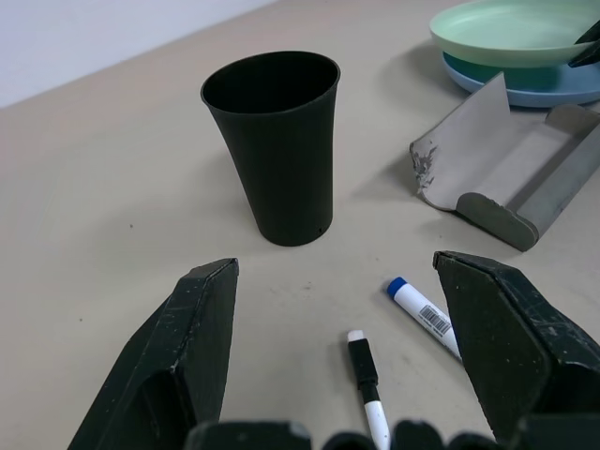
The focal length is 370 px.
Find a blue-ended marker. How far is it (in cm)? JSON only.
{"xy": [424, 311], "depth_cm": 19.8}
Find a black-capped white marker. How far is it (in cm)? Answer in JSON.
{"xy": [361, 358], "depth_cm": 18.5}
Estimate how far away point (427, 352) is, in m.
0.194
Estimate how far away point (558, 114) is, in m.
0.295
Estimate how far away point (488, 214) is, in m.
0.238
